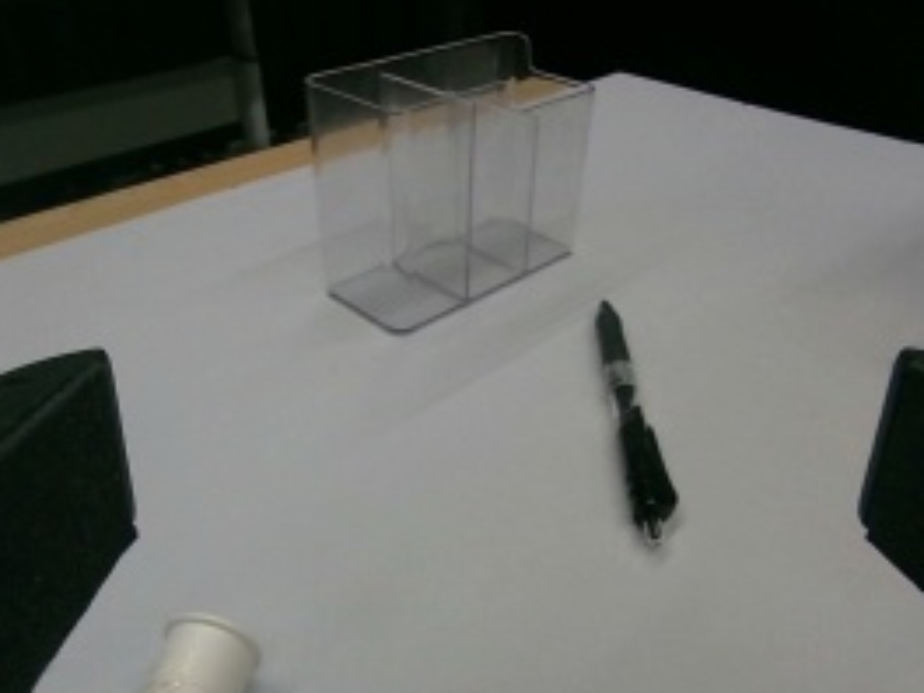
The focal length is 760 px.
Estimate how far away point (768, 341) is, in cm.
34.5
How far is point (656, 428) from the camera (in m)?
0.297
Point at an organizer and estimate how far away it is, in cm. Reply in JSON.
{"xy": [449, 127], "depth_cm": 30.4}
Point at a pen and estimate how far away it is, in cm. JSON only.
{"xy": [649, 488], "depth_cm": 25.6}
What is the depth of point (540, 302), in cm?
37.6
